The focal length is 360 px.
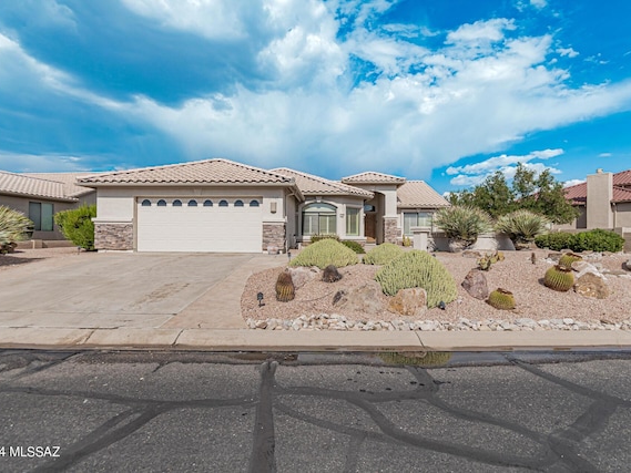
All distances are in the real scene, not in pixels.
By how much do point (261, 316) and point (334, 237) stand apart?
46.1 ft

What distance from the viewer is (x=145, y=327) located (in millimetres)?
6407

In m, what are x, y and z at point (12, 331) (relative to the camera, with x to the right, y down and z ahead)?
(-5.19, 1.64, 6.18)

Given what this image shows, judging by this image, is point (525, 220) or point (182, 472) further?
point (525, 220)

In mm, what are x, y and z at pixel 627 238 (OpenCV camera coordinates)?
(15236, 115, 17189)

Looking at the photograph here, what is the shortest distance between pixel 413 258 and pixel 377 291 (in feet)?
4.61

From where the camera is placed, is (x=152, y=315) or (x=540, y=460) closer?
(x=540, y=460)

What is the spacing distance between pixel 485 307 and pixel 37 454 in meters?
7.54

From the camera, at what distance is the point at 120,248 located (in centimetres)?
1792

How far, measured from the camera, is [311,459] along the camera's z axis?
2.93 metres

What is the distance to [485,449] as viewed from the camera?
305cm

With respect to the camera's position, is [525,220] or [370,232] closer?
[525,220]

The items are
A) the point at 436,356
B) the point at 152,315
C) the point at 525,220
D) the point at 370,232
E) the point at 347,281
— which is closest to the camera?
the point at 436,356

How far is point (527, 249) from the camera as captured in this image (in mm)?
15973

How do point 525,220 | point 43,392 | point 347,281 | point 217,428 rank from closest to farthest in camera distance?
point 217,428
point 43,392
point 347,281
point 525,220

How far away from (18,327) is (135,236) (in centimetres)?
1235

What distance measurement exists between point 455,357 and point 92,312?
692 cm

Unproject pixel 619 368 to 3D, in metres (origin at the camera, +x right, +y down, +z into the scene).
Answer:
(4.16, 1.81, 4.82)

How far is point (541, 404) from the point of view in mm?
3830

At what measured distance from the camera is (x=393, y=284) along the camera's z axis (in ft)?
26.1

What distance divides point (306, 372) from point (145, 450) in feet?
6.95

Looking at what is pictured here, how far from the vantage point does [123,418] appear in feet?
11.7

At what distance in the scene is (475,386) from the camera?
14.1ft
